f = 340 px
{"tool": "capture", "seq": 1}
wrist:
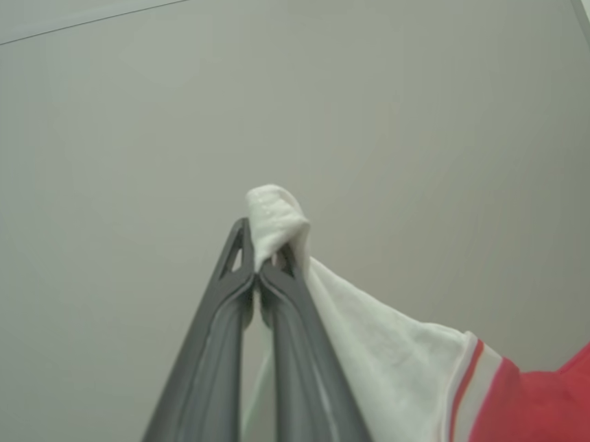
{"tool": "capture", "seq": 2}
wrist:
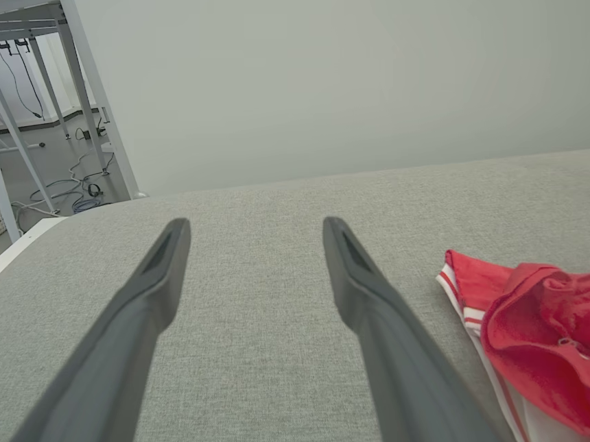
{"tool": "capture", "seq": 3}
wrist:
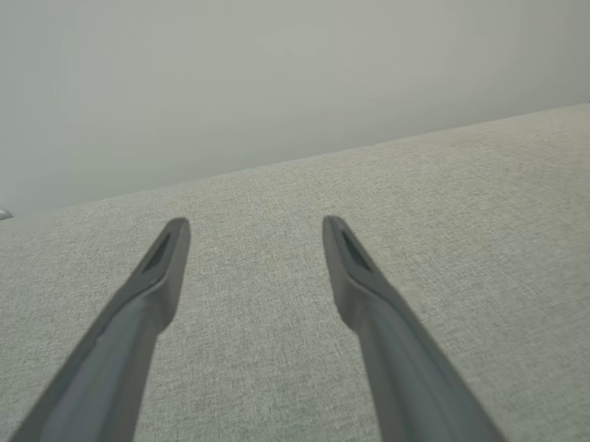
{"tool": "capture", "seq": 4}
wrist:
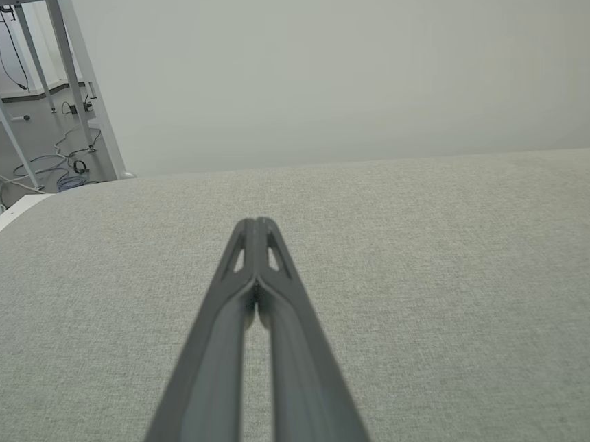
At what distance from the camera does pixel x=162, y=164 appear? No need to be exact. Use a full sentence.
The camera depth at pixel x=162, y=164 is 744 millimetres.
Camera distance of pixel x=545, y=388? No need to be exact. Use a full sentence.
Measured from the camera, pixel x=545, y=388 is 224 millimetres away.
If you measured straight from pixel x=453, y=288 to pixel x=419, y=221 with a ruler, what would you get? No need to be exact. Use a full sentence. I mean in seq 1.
Pixel x=453, y=288 and pixel x=419, y=221 sit about 110 millimetres from each other.
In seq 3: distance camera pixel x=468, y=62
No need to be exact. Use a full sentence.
The picture puts pixel x=468, y=62 at a depth of 580 millimetres.
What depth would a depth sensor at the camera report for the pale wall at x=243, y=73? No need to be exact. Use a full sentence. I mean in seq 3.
The camera depth at the pale wall at x=243, y=73 is 506 millimetres.
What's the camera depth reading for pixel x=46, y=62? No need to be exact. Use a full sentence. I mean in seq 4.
The z-distance from the camera to pixel x=46, y=62 is 2172 millimetres.
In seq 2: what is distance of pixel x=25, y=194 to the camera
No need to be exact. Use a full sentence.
Seen from the camera, pixel x=25, y=194 lies at a depth of 1471 millimetres.
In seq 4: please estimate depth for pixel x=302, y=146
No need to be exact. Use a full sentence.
In camera coordinates, pixel x=302, y=146 has a depth of 716 millimetres.
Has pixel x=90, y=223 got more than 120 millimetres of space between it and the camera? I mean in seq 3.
yep
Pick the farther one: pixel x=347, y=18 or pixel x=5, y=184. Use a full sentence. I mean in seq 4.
When pixel x=347, y=18 and pixel x=5, y=184 are compared by camera distance, the farther is pixel x=5, y=184.
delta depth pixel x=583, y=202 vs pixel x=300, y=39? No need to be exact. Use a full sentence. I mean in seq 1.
Behind pixel x=300, y=39, at a greater camera distance, sits pixel x=583, y=202, by 85 millimetres.
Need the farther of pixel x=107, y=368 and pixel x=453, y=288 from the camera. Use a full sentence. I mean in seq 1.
Of the two, pixel x=107, y=368 and pixel x=453, y=288, the farther is pixel x=453, y=288.
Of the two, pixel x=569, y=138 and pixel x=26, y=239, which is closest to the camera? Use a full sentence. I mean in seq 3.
Between pixel x=26, y=239 and pixel x=569, y=138, the nearer to the camera turns out to be pixel x=26, y=239.
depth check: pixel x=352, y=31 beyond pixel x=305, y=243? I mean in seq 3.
yep
